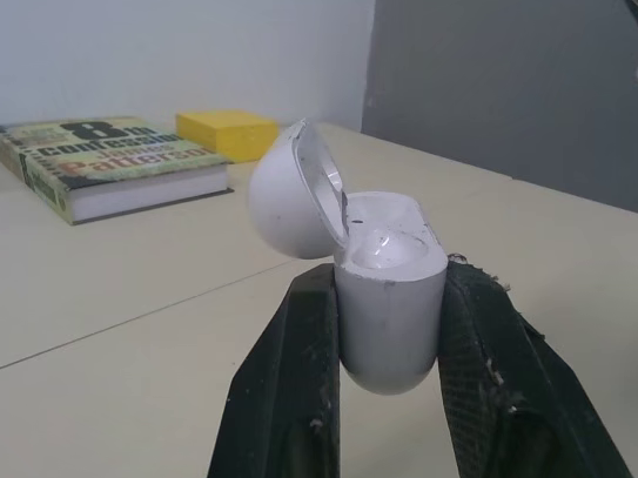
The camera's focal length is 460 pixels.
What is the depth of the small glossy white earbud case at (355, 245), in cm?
8.6
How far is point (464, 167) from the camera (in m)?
0.704
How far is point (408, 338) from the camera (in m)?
0.080
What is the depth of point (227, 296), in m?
0.312
